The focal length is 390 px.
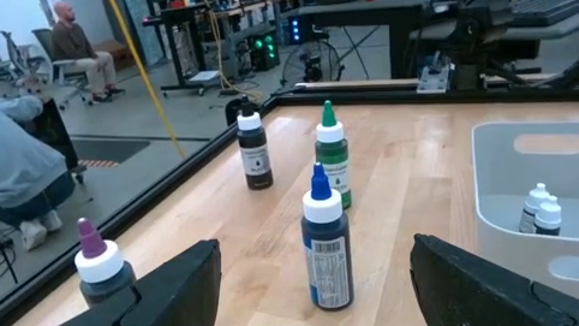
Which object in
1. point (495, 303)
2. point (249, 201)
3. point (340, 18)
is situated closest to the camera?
point (495, 303)

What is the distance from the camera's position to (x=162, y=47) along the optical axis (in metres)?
4.67

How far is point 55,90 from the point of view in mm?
4268

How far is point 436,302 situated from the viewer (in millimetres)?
91

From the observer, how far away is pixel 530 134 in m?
0.38

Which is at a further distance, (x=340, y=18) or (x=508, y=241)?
(x=340, y=18)

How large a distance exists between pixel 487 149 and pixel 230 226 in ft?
0.92

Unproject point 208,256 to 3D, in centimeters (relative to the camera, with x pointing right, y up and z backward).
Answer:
(-1.9, -2.2, -9.0)

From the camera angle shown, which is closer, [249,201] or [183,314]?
[183,314]

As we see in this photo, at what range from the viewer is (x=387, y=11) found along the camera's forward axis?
1.06 m

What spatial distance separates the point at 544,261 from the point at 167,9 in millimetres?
4037

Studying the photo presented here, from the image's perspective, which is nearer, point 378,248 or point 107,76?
point 378,248

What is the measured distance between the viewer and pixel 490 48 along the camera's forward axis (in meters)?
0.67

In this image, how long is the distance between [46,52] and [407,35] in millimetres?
4540

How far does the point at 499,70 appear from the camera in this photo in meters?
0.68

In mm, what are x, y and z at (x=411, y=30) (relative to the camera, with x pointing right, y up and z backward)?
(321, 348, -1048)

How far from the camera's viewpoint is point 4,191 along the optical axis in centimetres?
162.0

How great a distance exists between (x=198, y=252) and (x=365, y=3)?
1.19 meters

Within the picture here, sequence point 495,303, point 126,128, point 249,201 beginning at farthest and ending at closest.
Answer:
point 126,128
point 249,201
point 495,303

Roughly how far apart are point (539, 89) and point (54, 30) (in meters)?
4.71

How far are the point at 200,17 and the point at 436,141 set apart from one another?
12.523ft

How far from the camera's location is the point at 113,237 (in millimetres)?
439

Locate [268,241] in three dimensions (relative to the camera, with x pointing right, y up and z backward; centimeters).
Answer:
(-2.2, -8.1, -39.8)
